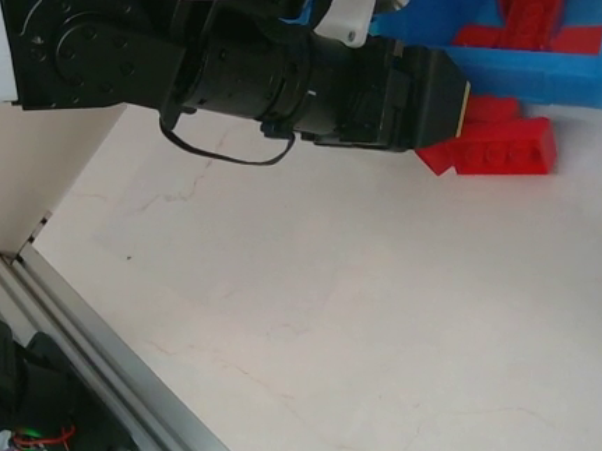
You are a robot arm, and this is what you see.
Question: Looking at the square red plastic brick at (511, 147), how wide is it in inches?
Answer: Looks like 1.3 inches.

